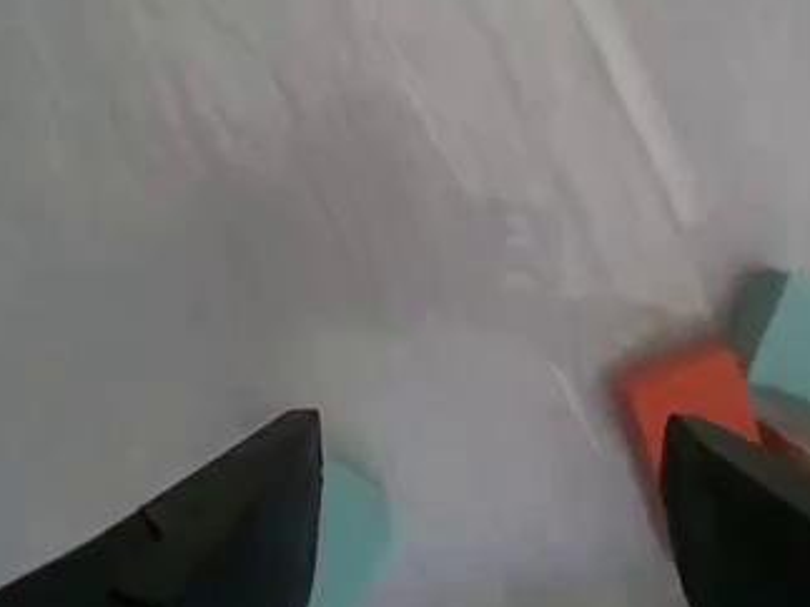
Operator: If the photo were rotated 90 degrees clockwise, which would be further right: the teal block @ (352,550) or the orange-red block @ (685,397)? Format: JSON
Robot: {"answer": "the orange-red block"}
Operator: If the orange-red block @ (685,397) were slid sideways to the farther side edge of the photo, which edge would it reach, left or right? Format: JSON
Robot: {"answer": "left"}
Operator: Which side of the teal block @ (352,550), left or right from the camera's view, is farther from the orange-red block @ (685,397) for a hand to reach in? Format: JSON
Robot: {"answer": "left"}
